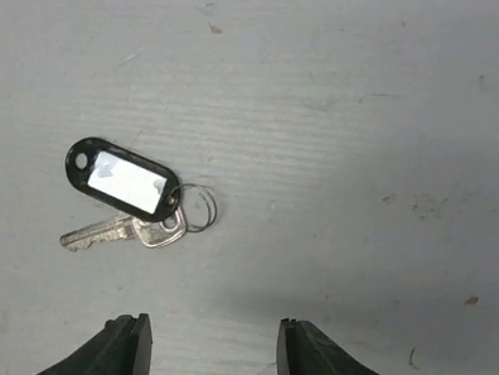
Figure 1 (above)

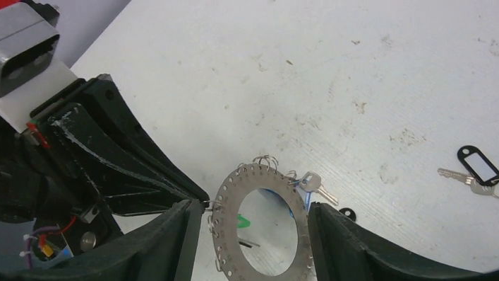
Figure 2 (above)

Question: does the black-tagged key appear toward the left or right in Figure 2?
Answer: right

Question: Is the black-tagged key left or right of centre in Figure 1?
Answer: left

